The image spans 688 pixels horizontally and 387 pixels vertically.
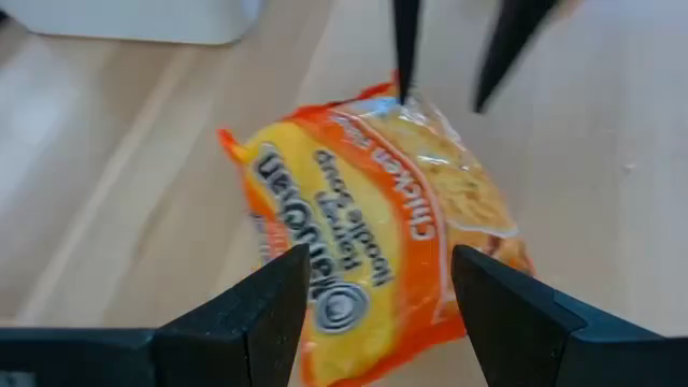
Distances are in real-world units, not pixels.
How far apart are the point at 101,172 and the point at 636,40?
0.346 metres

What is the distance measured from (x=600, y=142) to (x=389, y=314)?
0.523 feet

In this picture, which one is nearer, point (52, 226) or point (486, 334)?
point (486, 334)

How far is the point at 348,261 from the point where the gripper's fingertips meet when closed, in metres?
0.041

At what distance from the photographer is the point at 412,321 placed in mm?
144

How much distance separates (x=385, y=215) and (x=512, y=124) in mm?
110

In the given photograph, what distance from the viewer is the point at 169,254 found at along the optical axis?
18.6 cm

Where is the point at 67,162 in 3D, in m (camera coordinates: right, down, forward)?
(-0.171, -0.021, 0.211)

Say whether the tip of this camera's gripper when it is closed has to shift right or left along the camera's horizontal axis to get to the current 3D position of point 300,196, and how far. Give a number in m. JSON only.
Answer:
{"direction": "left", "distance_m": 0.031}

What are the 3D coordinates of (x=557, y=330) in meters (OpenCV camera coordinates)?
(0.037, 0.023, 0.060)

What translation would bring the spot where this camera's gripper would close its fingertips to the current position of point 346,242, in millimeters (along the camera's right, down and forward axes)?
(-10, 0, 41)

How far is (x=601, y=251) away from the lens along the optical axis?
17.4cm

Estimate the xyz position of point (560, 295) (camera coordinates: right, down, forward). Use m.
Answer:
(0.044, 0.020, 0.072)

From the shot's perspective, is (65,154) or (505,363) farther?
(65,154)

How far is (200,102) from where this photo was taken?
0.224 metres

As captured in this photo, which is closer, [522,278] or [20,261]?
[522,278]

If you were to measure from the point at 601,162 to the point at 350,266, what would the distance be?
0.508ft

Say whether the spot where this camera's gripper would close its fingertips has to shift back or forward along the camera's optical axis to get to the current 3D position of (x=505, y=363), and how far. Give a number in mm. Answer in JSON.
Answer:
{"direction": "back", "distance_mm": 33}

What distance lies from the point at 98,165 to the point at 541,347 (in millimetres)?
242

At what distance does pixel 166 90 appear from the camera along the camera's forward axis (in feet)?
0.752

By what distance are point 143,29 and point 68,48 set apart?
0.235 feet

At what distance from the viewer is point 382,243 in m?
0.149

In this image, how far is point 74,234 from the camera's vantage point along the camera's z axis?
192mm

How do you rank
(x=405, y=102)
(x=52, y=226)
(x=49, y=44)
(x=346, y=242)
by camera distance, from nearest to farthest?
(x=346, y=242) → (x=405, y=102) → (x=52, y=226) → (x=49, y=44)

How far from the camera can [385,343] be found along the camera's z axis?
5.67 inches

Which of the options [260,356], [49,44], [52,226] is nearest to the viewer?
[260,356]

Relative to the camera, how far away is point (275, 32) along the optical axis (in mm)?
244
